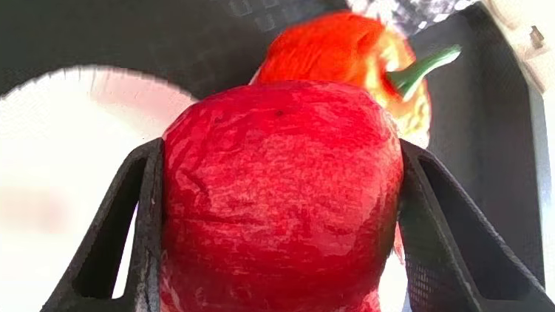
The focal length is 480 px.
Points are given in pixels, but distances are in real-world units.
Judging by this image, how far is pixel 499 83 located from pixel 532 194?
0.093 meters

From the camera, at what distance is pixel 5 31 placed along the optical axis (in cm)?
16.7

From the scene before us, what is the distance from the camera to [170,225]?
9.9cm

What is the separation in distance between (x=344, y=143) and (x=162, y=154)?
0.134ft

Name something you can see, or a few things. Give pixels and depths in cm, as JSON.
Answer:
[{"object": "orange-red pepper", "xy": [335, 50], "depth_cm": 19.1}, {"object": "red fruit", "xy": [276, 220], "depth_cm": 9.2}, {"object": "white paper plate", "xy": [39, 198], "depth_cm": 15.2}]

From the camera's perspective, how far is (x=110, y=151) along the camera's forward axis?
174 mm

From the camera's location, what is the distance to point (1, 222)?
0.462 feet

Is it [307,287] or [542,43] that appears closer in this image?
[307,287]

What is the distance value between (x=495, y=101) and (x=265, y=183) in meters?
0.330

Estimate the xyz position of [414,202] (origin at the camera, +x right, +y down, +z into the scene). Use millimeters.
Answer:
(28, 10, 102)

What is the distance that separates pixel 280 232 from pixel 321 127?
0.024m

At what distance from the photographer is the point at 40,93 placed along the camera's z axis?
0.155m

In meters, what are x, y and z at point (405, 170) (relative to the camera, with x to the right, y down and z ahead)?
(0.028, 0.003, 0.108)

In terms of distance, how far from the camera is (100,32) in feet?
0.623

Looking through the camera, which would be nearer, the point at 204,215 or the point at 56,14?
the point at 204,215

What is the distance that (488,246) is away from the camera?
3.56 inches

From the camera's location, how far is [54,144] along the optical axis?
159 millimetres

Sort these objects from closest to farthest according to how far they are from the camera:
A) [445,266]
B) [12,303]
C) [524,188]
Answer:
1. [445,266]
2. [12,303]
3. [524,188]
